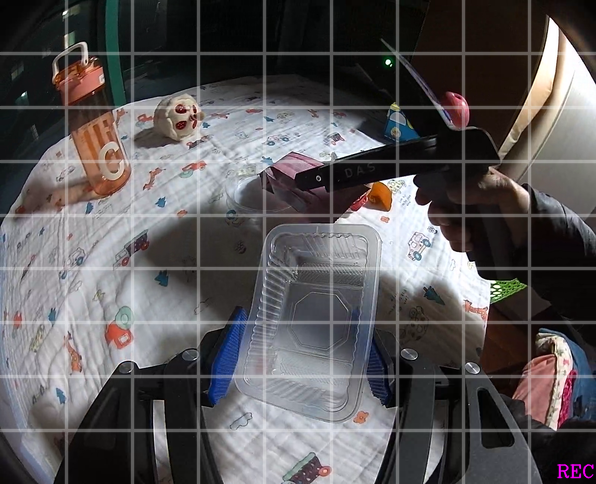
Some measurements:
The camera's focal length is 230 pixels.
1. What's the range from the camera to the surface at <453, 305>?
Approx. 214 millimetres.
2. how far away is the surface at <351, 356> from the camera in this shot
Approx. 111 millimetres.
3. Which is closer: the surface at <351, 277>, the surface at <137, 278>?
The surface at <351, 277>.
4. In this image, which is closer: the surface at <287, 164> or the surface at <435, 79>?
The surface at <287, 164>.
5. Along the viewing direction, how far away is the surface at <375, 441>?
Approx. 136 millimetres.
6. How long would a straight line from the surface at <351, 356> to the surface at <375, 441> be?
Approx. 111 millimetres.
